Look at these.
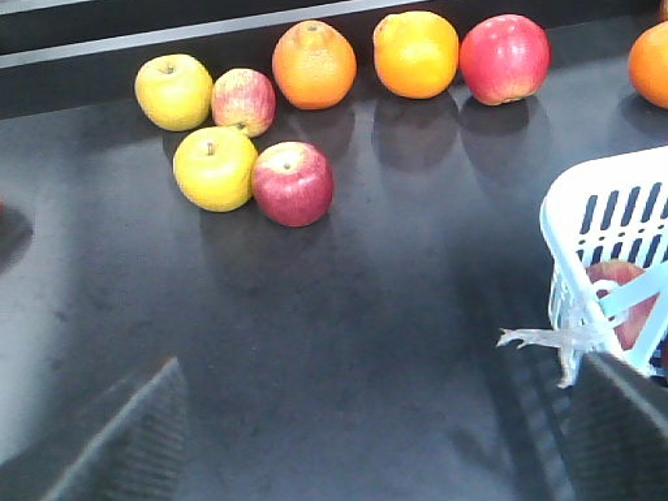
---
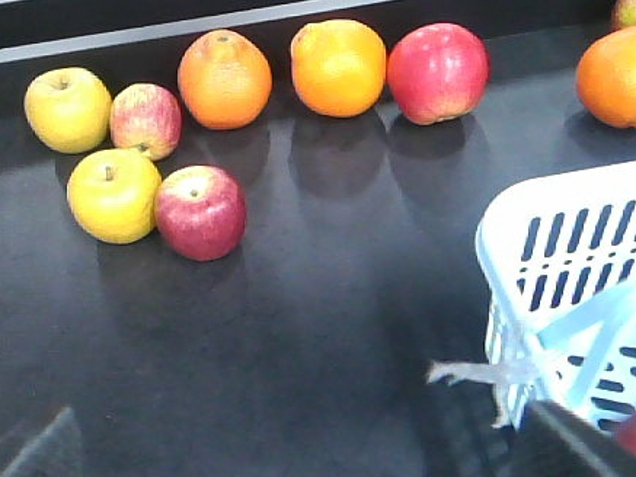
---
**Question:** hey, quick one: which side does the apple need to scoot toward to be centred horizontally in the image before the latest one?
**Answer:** left

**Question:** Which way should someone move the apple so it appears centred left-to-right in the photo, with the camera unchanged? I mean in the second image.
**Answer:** left

